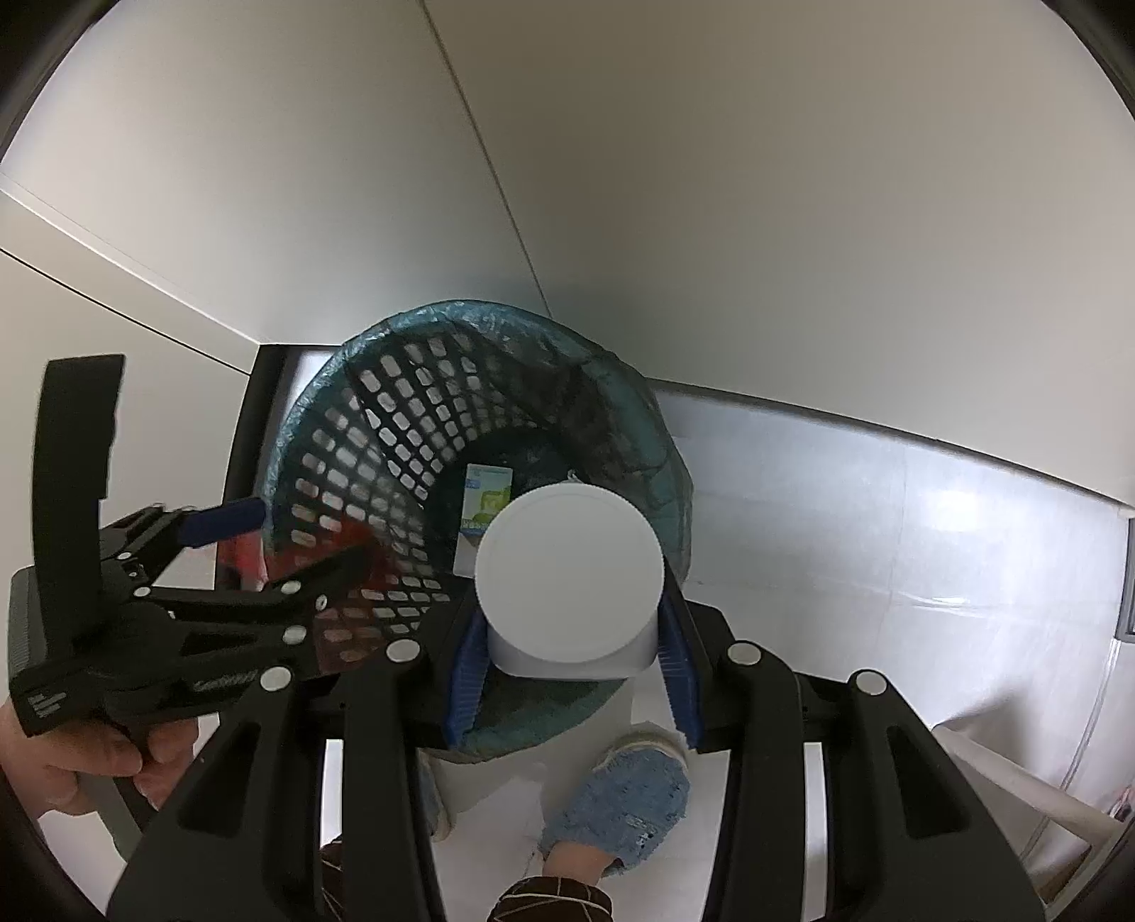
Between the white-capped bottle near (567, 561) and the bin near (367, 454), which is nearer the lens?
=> white-capped bottle
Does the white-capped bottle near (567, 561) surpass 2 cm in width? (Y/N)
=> Y
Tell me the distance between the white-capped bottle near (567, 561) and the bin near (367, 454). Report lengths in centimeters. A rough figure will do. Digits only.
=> 30
